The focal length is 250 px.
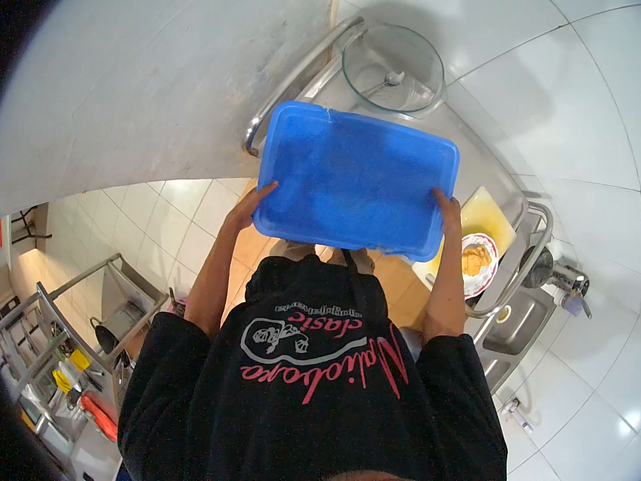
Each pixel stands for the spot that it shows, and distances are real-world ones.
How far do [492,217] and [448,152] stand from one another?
0.878 feet

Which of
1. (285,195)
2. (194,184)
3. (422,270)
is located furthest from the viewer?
(194,184)

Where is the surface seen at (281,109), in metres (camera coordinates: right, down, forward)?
(-0.097, -0.296, 0.502)

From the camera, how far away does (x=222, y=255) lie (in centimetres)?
45.4

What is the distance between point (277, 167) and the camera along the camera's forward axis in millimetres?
551

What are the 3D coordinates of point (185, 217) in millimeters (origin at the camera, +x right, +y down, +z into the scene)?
(-809, -134, 1309)

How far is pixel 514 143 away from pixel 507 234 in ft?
0.967

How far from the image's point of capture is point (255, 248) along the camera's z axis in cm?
135.9

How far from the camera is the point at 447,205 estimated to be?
0.500 meters

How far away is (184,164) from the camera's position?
53.1 centimetres

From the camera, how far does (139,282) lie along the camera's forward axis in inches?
51.74

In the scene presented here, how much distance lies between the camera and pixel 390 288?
4.446 ft

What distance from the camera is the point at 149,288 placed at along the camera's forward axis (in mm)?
1341

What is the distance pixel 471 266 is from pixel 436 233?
0.554 ft

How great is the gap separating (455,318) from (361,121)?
0.470 meters

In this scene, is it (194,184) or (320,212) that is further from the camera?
(194,184)

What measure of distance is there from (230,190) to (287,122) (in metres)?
0.863

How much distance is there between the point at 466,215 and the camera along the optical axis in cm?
62.0

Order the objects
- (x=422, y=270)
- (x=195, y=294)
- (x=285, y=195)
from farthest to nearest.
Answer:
(x=422, y=270)
(x=285, y=195)
(x=195, y=294)

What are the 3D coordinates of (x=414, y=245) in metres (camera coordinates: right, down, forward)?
(0.244, 0.014, 0.608)

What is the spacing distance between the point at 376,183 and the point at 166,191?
128.3 centimetres

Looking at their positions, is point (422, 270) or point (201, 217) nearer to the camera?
point (422, 270)
